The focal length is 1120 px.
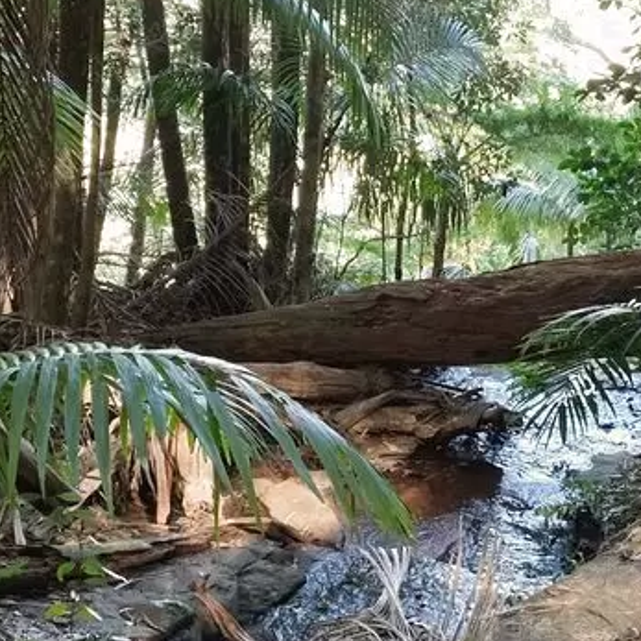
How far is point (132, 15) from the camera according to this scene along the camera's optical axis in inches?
312

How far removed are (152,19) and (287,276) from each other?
176cm

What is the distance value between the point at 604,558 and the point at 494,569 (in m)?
0.45

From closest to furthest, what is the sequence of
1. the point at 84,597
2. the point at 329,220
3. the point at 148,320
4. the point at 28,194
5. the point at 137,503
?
the point at 28,194, the point at 84,597, the point at 137,503, the point at 148,320, the point at 329,220

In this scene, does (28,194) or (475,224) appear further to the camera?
(475,224)

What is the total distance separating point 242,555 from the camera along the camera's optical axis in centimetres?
399

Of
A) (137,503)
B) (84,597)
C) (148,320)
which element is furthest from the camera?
(148,320)

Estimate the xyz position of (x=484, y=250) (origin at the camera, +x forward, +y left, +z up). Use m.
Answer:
(12.46, -1.86, 0.79)

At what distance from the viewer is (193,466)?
4378 mm

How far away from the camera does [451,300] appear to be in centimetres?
520

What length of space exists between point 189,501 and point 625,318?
5.77 ft

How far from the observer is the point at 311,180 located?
260 inches

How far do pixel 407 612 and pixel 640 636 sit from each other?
0.86 metres

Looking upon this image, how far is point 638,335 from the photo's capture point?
3.77 m

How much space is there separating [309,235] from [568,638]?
14.0 ft

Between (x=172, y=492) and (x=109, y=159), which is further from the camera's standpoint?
(x=109, y=159)

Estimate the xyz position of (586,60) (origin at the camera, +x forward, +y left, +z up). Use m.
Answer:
(12.51, -3.07, 3.01)

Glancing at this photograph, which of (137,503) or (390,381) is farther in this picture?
(390,381)

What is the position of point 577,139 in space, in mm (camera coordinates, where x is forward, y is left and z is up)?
(8469, -1997, 1409)

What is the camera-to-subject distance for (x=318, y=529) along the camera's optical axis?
427 centimetres

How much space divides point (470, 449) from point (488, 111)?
3.85m

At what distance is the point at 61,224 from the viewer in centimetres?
480

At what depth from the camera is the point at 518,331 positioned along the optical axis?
5071mm
